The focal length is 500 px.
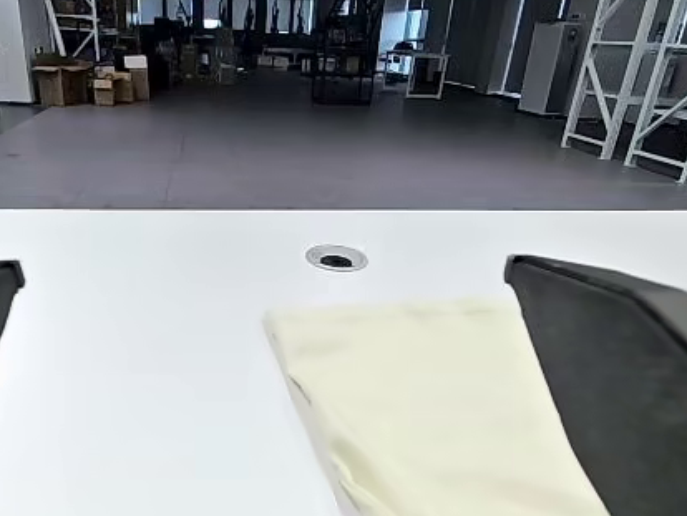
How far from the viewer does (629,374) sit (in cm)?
6.8

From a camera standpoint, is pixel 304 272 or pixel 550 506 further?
pixel 304 272

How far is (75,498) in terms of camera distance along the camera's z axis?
22.1 cm

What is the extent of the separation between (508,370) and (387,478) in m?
0.148

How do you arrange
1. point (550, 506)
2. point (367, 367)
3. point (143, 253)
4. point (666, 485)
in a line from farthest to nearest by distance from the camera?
1. point (143, 253)
2. point (367, 367)
3. point (550, 506)
4. point (666, 485)

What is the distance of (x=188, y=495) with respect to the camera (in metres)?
0.231

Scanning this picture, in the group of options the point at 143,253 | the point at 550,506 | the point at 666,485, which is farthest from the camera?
the point at 143,253

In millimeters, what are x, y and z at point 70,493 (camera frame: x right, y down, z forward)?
(-127, 110, 223)

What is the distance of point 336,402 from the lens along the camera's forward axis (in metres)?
0.308

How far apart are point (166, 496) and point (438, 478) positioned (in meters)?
0.135

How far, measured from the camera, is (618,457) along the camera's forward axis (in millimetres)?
71

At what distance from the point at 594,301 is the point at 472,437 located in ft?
0.797

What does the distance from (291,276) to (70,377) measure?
0.214 metres

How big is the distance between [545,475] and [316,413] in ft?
0.414

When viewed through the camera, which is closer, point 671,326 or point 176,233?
point 671,326

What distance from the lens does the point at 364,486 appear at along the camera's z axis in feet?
0.819

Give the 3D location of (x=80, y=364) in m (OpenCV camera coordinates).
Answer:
(-0.170, 0.069, 0.311)

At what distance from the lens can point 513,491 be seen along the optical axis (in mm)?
261

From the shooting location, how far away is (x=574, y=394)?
8.0 centimetres

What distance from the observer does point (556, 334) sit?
84mm

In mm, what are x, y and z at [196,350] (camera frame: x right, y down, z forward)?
(-102, 65, 341)

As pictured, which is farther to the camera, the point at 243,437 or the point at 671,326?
the point at 243,437

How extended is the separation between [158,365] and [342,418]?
126 mm
